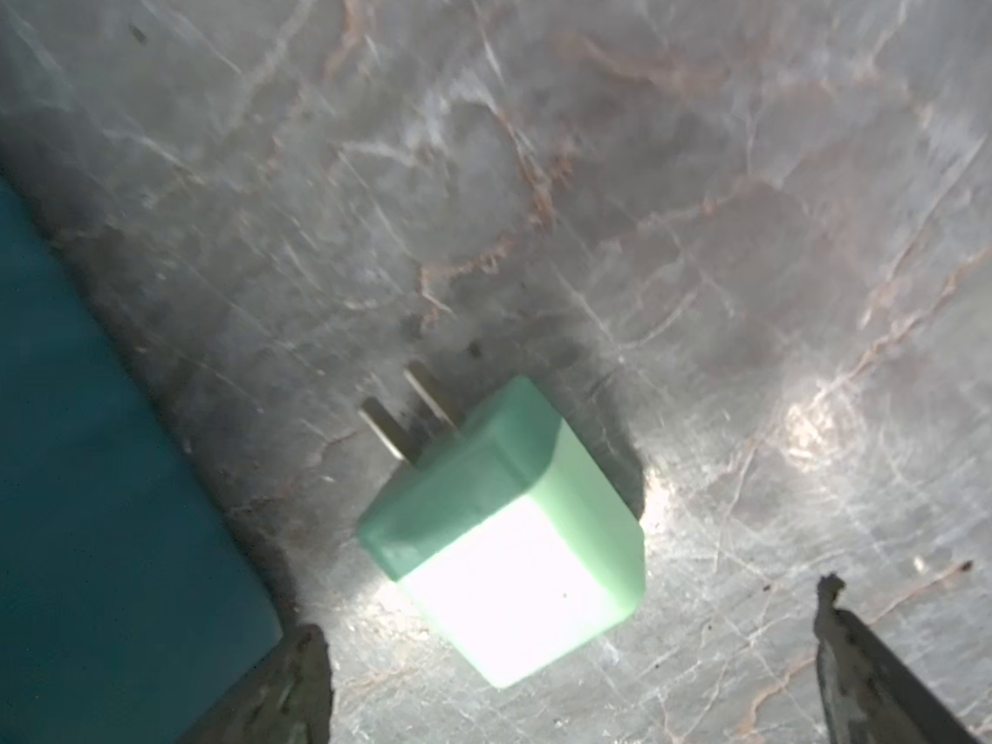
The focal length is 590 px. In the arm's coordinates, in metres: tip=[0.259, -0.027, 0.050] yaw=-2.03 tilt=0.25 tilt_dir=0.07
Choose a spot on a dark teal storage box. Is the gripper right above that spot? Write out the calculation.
Dark teal storage box: pixel (5, 606)
Where the gripper would land: (580, 614)
Offset right in the image ≈ -0.088 m
Offset up in the image ≈ 0.012 m
Image right, in the arm's axes = (cos(yaw), sin(yaw)) = (cos(-2.03), sin(-2.03)) = (-0.443, -0.896)
Image up, in the arm's axes = (-sin(yaw), cos(yaw)) = (0.896, -0.443)
Move = offset right × image right + offset up × image up = -0.088 × (-0.443, -0.896) + 0.012 × (0.896, -0.443) = (0.050, 0.074) m
Goal = tip + move = (0.259, -0.027) + (0.050, 0.074) = (0.309, 0.047) m
Length of the move = √(0.050² + 0.074²) = 0.089 m
Lined up (within 0.02 m)? 0.089 ≥ 0.02, so no
